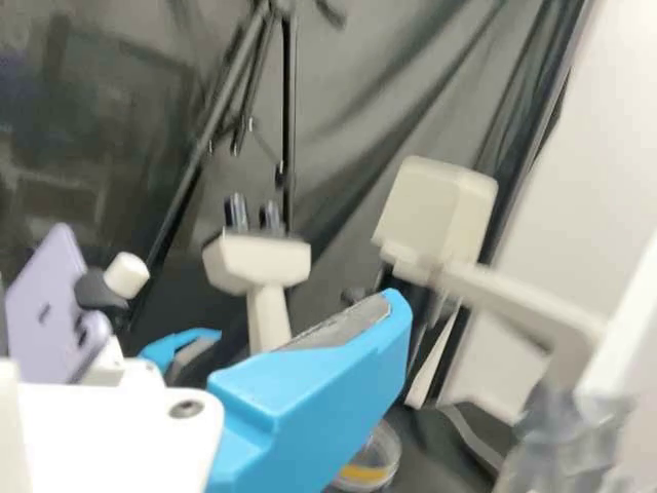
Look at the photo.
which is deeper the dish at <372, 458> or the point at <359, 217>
the point at <359, 217>
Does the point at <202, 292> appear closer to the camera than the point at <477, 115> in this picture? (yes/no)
yes
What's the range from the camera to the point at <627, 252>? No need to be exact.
116 cm
